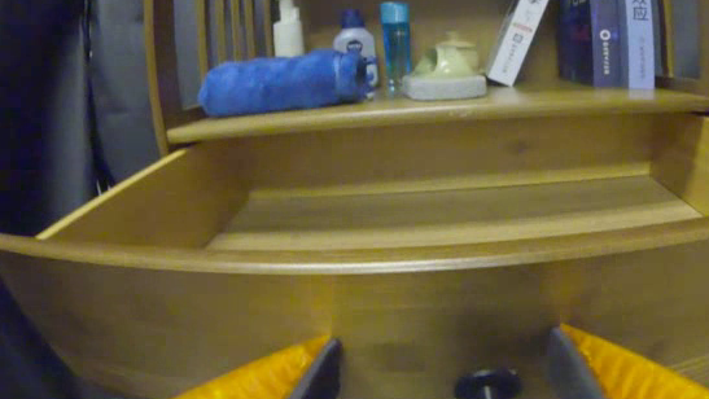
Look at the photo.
Depth reading at the countertop at [513, 105], in m? Answer in JSON.
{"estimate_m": 0.315}
Depth reading at the blue towel at [279, 80], in m? Answer in JSON.
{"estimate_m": 0.386}
Depth reading at point [578, 159], in m? Answer in JSON.
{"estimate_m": 0.420}
